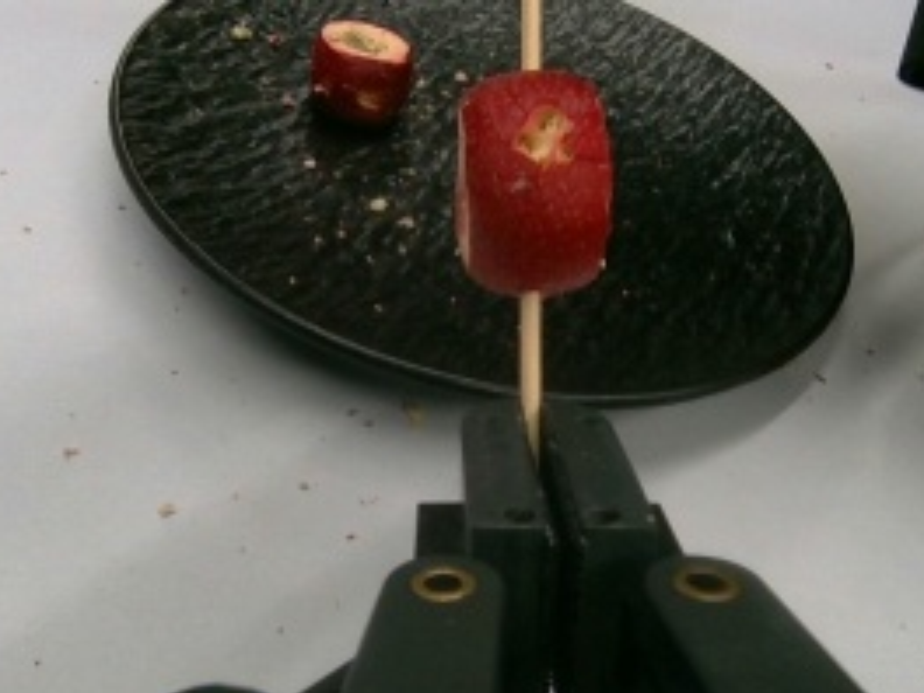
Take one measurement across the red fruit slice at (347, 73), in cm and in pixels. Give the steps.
Actual size ≈ 2.7 cm
Endpoints: (313, 73), (411, 73)
Apparent size = 411 - 313 = 98 px
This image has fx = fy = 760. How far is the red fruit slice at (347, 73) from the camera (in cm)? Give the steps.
Distance from the camera = focal length · actual size / apparent size = 760 · 2.7 / 98 = 20.9 cm
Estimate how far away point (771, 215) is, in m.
0.224
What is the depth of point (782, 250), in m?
0.213
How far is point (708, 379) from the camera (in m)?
0.167
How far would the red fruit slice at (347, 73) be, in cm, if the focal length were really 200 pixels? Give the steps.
Distance from the camera = focal length · actual size / apparent size = 200 · 2.7 / 98 = 5.5 cm
